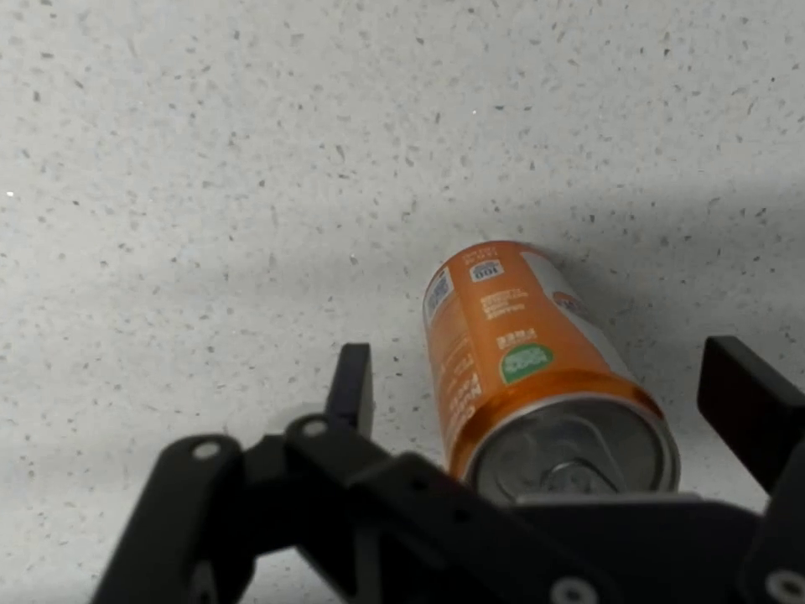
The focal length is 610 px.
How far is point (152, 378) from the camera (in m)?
0.245
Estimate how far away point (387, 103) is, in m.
0.208
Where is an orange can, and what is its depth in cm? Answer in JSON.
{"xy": [555, 429], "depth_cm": 14.5}
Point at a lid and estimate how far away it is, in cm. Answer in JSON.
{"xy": [585, 445], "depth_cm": 14.7}
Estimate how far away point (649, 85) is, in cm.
21.2
